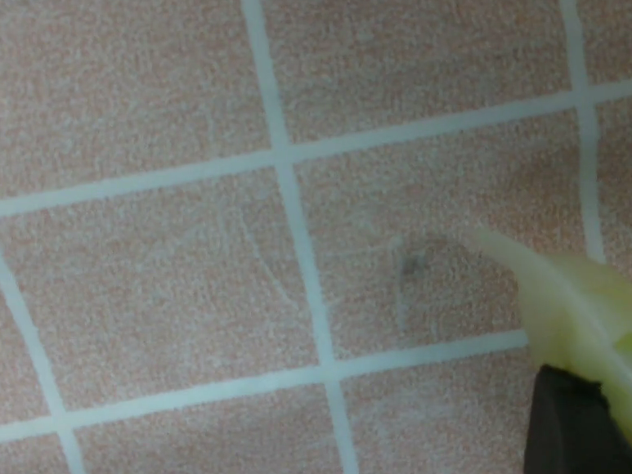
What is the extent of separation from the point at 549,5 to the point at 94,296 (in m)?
0.091

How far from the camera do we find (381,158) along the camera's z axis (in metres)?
0.124

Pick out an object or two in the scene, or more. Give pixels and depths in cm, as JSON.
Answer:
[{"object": "pink tablecloth", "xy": [109, 283], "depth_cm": 13.0}, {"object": "green-tinted dumpling", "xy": [595, 324], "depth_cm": 10.8}]

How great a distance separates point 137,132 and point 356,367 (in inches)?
2.18

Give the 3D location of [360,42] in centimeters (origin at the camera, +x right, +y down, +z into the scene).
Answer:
(0.8, -3.2, 12.3)

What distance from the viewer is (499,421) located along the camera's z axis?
0.134m

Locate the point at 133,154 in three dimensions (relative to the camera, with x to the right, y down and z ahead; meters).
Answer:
(-0.030, -0.014, 0.125)

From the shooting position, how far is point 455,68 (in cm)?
12.1

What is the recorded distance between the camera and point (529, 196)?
0.409 ft

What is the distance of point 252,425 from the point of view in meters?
0.137

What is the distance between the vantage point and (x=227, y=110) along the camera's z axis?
0.404 ft

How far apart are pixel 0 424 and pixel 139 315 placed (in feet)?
0.112

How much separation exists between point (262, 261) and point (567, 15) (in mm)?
65

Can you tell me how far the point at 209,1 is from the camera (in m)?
0.120

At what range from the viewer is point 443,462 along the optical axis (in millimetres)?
137
